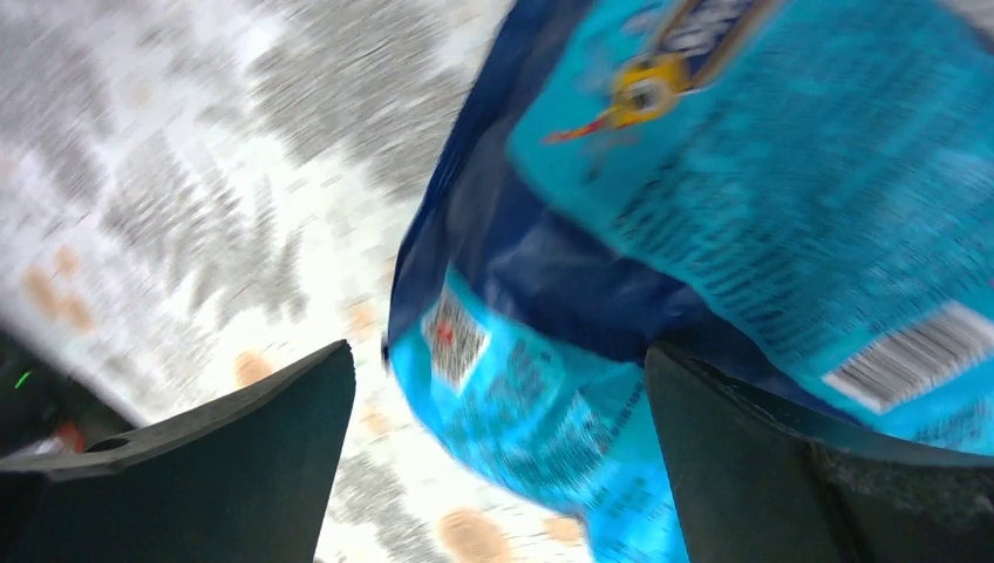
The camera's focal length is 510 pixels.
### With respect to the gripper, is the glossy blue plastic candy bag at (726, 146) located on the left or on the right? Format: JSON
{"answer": "right"}

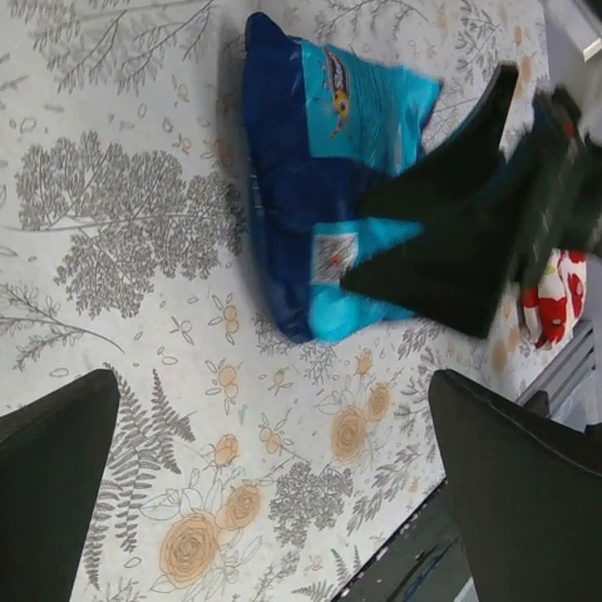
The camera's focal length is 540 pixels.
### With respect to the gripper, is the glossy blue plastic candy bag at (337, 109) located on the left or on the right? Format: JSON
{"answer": "right"}

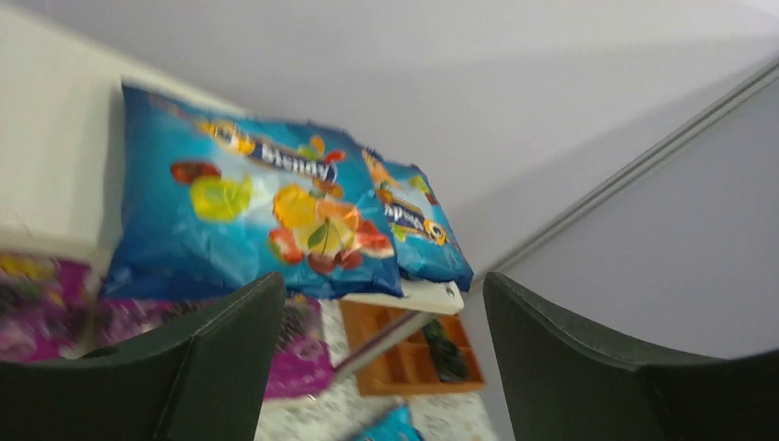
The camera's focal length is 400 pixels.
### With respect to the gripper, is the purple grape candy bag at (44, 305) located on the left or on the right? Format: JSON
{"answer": "left"}

